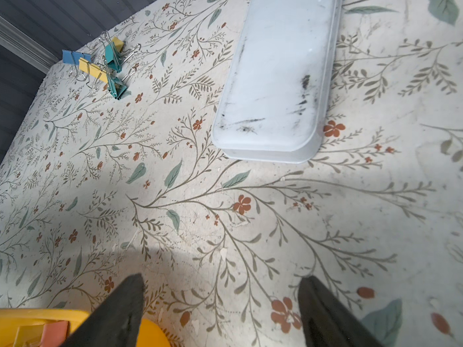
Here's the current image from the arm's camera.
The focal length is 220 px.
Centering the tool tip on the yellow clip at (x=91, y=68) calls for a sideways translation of 23.6 cm to the left.
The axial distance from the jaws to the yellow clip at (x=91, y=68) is 35.4 cm.
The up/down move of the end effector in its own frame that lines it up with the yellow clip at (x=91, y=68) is 5.0 cm up.
